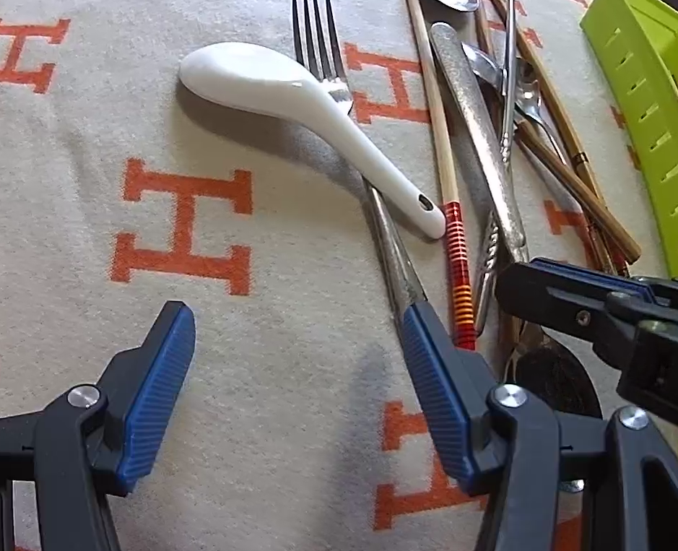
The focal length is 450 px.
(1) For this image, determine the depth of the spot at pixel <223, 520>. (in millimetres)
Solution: 120 millimetres or so.
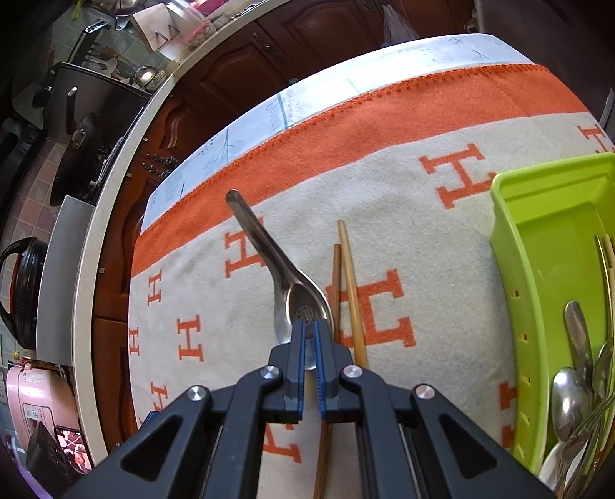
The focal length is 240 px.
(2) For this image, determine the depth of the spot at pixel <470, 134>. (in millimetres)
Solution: 119 millimetres or so.
